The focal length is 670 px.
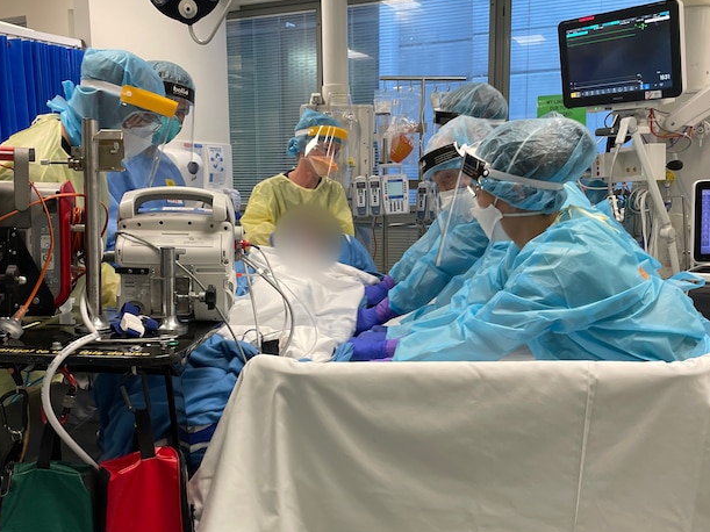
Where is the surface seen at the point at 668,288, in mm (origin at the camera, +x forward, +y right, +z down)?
(1722, 796, 57)

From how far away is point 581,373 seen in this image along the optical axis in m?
1.25

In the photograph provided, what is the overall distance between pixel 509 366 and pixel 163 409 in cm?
79

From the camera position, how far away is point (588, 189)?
3.45 meters

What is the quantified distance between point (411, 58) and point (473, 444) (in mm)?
4671

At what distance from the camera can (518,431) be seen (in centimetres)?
126

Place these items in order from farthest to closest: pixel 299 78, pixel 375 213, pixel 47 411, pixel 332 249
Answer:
pixel 299 78, pixel 375 213, pixel 332 249, pixel 47 411

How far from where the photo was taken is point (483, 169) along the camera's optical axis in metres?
1.99

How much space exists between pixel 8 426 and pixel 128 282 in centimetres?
40

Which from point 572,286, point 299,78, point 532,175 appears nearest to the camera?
point 572,286

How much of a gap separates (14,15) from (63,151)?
506cm

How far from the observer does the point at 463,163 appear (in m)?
2.09

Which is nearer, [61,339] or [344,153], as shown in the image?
[61,339]

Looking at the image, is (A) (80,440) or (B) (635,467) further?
(A) (80,440)

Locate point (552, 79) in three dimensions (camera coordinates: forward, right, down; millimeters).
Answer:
(5063, 1481, -1401)

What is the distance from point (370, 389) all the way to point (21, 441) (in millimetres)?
758

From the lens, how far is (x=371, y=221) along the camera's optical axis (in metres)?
3.92

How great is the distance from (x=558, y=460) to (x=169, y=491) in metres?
0.74

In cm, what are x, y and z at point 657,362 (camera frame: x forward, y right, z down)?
(127, 57, 18)

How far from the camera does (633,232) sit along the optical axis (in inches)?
139

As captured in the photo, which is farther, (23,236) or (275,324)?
(275,324)

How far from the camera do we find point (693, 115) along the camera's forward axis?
287 centimetres

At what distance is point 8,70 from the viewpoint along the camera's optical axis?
3669mm
